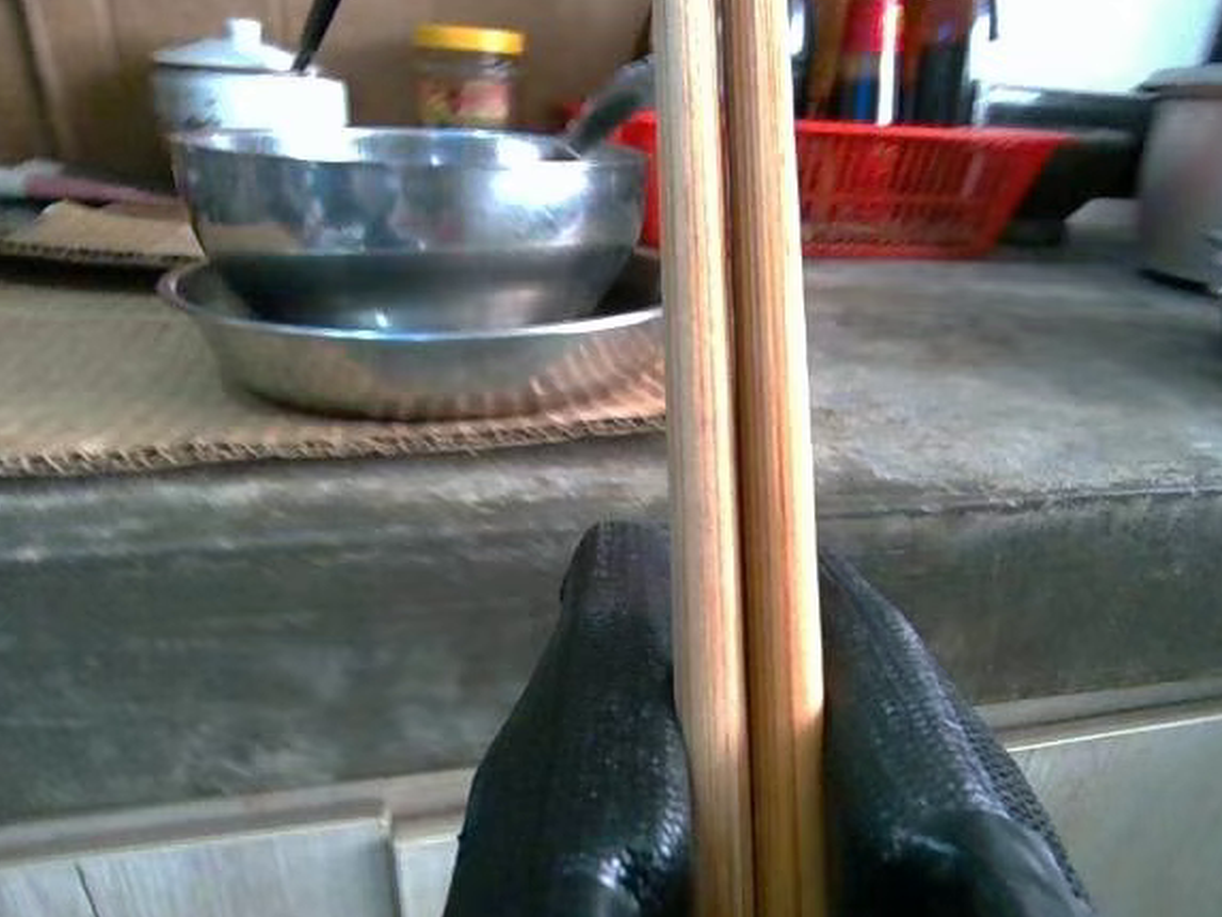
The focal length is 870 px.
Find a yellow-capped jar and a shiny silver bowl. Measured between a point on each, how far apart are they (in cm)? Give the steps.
Yellow-capped jar: at (463, 62), depth: about 57.9 cm
Shiny silver bowl: at (410, 229), depth: about 23.0 cm
Gap across the image: about 22.0 cm
Depth gap = 57.9 - 23.0 = 34.9 cm
Distance = sqrt(gap across the image^2 + depth gap^2) = sqrt(22.0^2 + 34.9^2) = 41.3 cm
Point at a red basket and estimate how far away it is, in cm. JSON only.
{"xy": [883, 190], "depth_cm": 55.6}
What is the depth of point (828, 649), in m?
0.073
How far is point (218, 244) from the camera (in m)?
0.247
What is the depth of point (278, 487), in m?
0.215
